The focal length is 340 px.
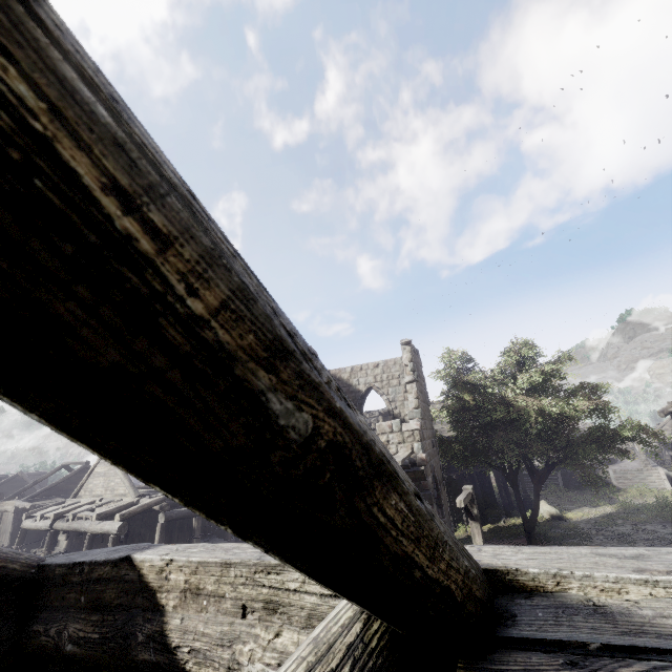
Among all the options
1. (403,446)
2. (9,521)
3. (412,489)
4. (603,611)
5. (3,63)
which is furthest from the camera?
(9,521)

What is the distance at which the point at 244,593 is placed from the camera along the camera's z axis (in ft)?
7.65

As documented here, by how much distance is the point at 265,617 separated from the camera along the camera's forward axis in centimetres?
222

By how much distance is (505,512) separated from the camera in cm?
2562

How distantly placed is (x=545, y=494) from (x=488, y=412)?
2176cm

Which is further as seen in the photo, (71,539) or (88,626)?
(71,539)

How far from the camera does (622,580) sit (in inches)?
57.5

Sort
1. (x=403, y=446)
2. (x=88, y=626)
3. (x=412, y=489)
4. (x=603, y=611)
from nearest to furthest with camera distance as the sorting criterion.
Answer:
(x=412, y=489)
(x=603, y=611)
(x=88, y=626)
(x=403, y=446)

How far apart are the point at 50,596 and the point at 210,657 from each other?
7.58 ft

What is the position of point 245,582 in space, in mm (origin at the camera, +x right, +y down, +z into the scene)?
(-633, 1716, 2342)

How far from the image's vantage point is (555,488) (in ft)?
109

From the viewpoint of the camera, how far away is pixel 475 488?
25359mm

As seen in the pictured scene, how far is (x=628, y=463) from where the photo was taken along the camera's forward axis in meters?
35.5

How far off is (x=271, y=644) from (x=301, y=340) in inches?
94.6

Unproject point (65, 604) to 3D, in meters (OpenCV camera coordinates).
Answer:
(-2.58, 2.56, 3.20)

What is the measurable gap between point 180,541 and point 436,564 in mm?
25368

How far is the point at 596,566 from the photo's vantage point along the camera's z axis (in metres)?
1.57

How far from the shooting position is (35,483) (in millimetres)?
31781

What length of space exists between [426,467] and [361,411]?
7.26 m

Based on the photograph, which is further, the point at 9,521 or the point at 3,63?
the point at 9,521

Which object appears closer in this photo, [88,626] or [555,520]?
[88,626]

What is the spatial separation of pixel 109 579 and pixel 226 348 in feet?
12.2

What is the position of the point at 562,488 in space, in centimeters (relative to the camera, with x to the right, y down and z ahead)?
(2256, 1523, 3350)
